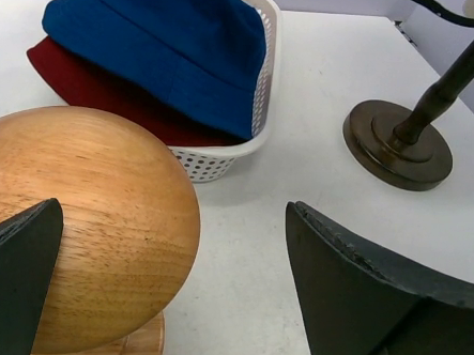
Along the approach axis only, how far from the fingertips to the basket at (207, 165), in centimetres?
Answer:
18.7
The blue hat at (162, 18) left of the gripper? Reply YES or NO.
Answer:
YES
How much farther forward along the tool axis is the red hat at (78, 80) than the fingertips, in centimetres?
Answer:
19.6
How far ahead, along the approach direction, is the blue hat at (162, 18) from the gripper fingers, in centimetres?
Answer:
24.3
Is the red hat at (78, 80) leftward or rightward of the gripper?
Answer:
left
